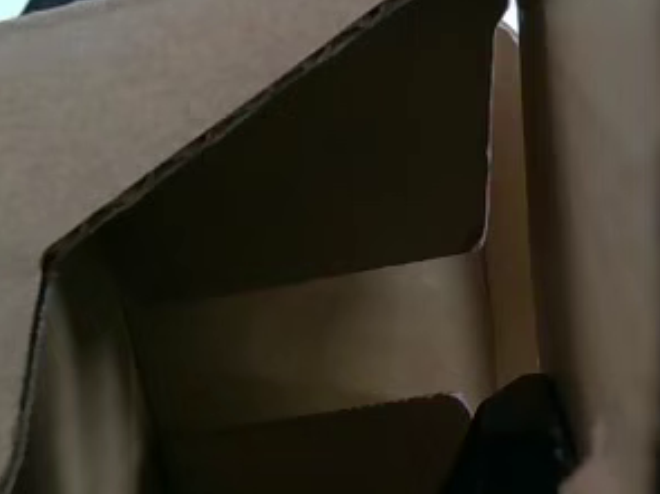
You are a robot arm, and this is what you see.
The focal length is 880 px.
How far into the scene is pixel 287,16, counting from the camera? Approx. 63 mm.
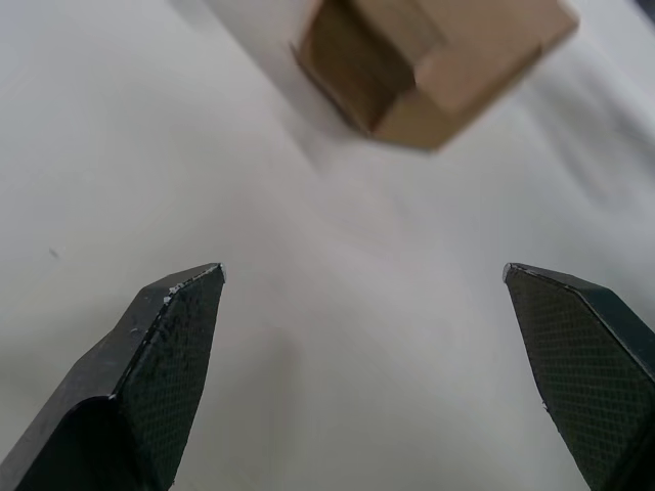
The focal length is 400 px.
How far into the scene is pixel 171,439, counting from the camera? Approx. 69 mm.
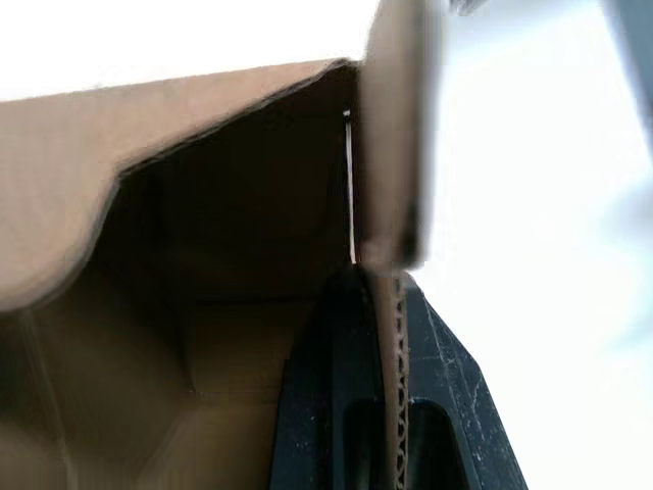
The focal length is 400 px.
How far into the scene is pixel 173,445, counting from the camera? Approx. 108 mm.
